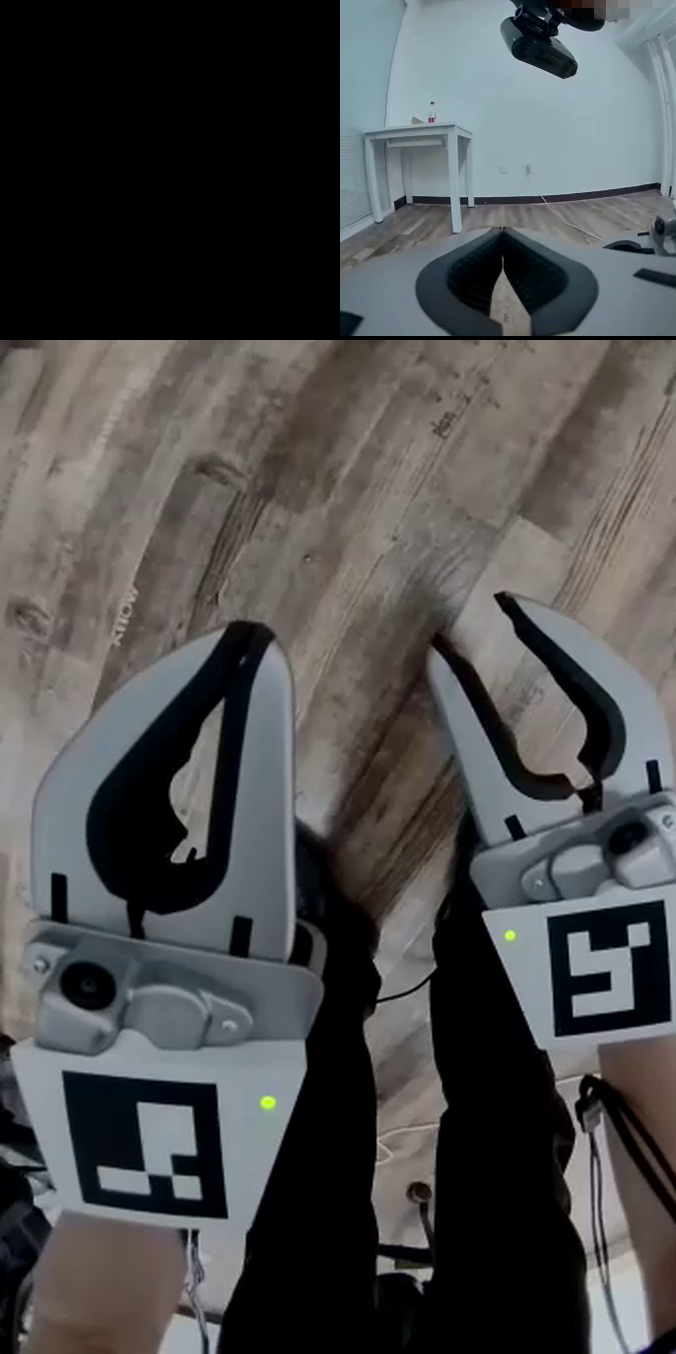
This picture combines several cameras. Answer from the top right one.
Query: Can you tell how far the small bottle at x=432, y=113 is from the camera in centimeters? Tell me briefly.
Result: Seen from the camera, the small bottle at x=432, y=113 lies at a depth of 105 centimeters.
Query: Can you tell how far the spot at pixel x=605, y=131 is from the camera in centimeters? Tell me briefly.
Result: Seen from the camera, the spot at pixel x=605, y=131 lies at a depth of 151 centimeters.
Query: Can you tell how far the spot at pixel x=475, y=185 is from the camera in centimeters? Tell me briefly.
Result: Seen from the camera, the spot at pixel x=475, y=185 lies at a depth of 149 centimeters.
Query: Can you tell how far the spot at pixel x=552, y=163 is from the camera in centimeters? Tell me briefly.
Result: Seen from the camera, the spot at pixel x=552, y=163 lies at a depth of 152 centimeters.
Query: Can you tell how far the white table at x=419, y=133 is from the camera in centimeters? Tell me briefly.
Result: Seen from the camera, the white table at x=419, y=133 lies at a depth of 87 centimeters.
